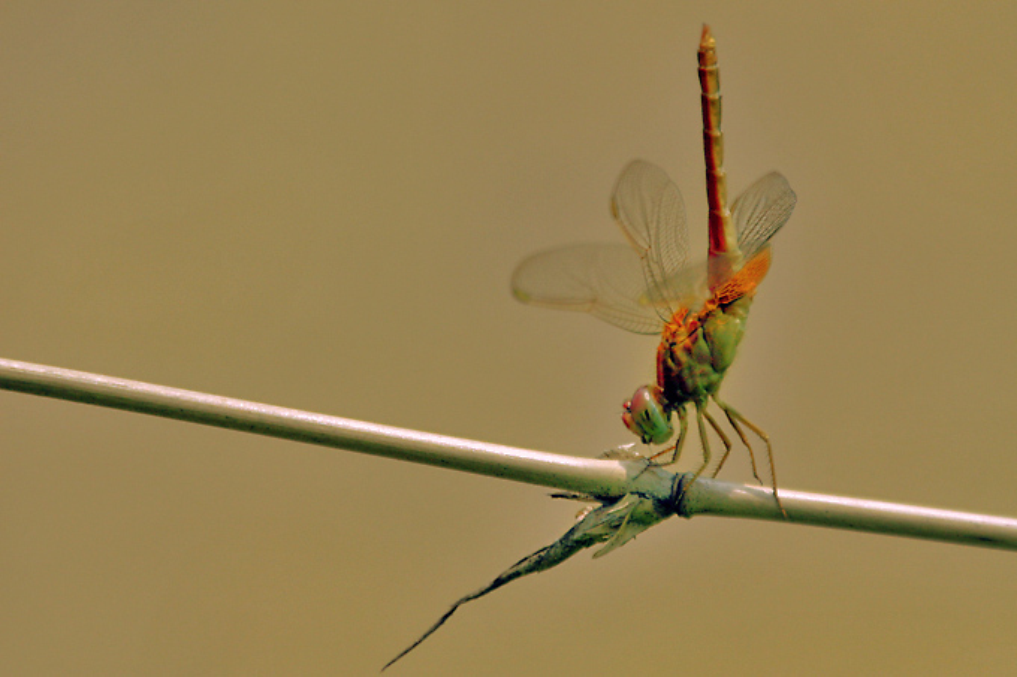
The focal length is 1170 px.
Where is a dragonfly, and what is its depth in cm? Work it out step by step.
Pixel: (673, 286)
Edge pixels: (687, 487), (705, 26)
Size in the image = sqrt((705 - 687)^2 + (487 - 26)^2) = 461 px
Actual size ≈ 4.2 cm
Distance = focal length * actual size / size in the image = 1170 * 4.2 / 461 = 10.7 cm
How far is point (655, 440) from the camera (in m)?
0.102
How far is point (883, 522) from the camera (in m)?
0.077
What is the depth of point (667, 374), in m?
0.104
